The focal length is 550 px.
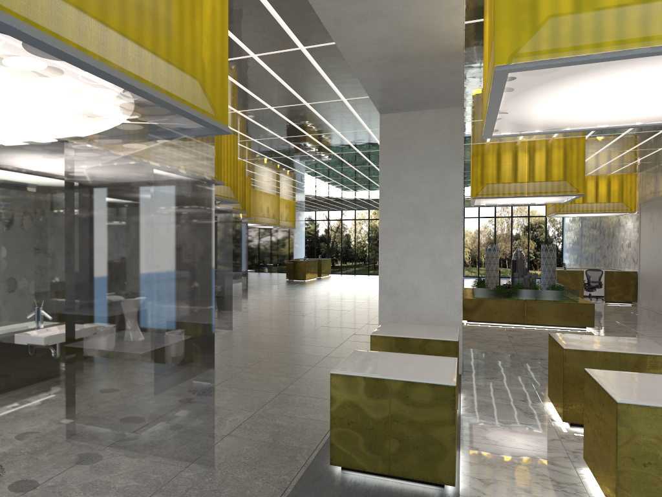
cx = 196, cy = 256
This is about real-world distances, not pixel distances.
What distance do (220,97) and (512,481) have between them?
530 centimetres

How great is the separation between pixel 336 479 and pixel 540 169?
1529 centimetres

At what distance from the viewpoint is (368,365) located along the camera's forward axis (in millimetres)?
6516

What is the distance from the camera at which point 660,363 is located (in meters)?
7.29

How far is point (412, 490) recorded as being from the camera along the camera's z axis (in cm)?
582

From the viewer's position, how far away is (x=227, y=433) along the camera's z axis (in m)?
7.56

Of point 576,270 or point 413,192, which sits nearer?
point 413,192

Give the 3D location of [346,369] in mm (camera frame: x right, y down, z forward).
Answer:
(1710, 1289, 6339)

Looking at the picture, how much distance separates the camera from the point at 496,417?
27.2 feet

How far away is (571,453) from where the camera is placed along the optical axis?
22.5 ft

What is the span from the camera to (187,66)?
5.42 metres

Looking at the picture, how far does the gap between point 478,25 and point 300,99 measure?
15.3ft

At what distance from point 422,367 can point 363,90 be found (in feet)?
24.0

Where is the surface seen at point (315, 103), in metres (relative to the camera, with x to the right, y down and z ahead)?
(2.78, -3.58, 12.92)

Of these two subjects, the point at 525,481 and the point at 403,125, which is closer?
the point at 525,481

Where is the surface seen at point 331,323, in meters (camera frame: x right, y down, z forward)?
(4.51, 2.22, 18.45)

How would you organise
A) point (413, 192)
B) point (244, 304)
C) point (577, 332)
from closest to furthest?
point (413, 192) < point (577, 332) < point (244, 304)

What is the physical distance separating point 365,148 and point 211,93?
46.3 ft

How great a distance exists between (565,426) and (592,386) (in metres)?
2.33

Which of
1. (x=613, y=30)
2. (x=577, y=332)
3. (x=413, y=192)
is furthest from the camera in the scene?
(x=577, y=332)

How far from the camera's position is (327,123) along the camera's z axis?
595 inches

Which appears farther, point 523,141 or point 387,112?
point 523,141

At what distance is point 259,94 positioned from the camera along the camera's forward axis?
12.2 meters
